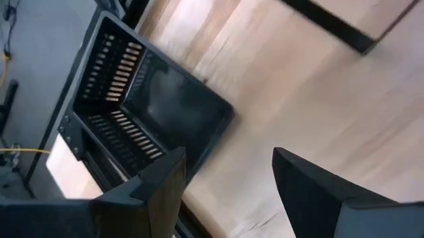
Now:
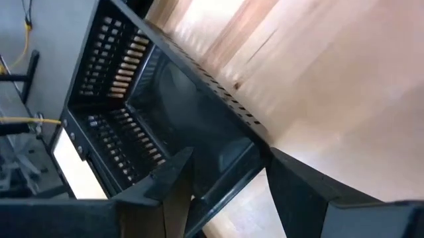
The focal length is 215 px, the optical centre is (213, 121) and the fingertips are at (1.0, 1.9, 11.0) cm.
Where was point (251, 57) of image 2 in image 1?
[214, 58]
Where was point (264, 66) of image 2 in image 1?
[223, 64]
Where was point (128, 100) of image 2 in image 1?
[123, 103]
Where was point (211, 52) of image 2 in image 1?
[186, 56]
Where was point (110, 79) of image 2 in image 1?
[108, 84]
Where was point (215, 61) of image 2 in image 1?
[189, 62]
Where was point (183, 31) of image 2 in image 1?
[164, 41]
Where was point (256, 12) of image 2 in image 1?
[215, 26]
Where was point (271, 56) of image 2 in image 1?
[228, 57]
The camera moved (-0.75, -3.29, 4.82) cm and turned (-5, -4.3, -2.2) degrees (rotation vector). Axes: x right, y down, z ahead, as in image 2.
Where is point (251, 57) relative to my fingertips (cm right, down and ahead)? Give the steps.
Same point in image 1: (214, 58)
Lens distortion: small
With the camera's turn undone = (214, 58) rotated by (5, 4.3, 2.2) degrees = (233, 37)
Shift in y = 37 - 57 = -20 px
Pixels from centre = 37 - 121 = -84 px
Depth = (focal length · move down - pixels from centre · move ahead) / shift = (215 · (-3.29) - (-84) · 4.82) / (-20) = (-707.35 - (-404.88)) / (-20) = -302.47 / (-20) = 15.1 cm
Right of the camera = (x - centre x) · depth / focal length = (251 - 213) · 15.1 / 215 = 2.7 cm
Down from the camera = (y - centre y) · depth / focal length = (57 - 121) · 15.1 / 215 = -4.5 cm
From the fingertips = (right, down, depth) - fingertips = (2.7, -4.5, 15.1) - (1.0, 1.9, 11.0) = (1.7, -6.4, 4.1) cm
Between the fingers? no
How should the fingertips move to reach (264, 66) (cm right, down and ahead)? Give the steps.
Same point in image 1: (223, 64)
Lens distortion: small
With the camera's turn undone = (223, 64) rotated by (5, 4.3, 2.2) degrees = (242, 44)
Shift in x = 242 - 264 = -22 px
Pixels from centre = 242 - 213 = 29 px
Depth = (focal length · move right - pixels from centre · move ahead) / shift = (215 · (-0.75) - 29 · 4.82) / (-22) = (-161.25 - 139.78) / (-22) = -301.03 / (-22) = 13.7 cm
Right of the camera = (x - centre x) · depth / focal length = (264 - 213) · 13.7 / 215 = 3.2 cm
Down from the camera = (y - centre y) · depth / focal length = (66 - 121) · 13.7 / 215 = -3.5 cm
From the fingertips = (right, down, depth) - fingertips = (3.2, -3.5, 13.7) - (1.0, 1.9, 11.0) = (2.2, -5.4, 2.7) cm
Between the fingers? no
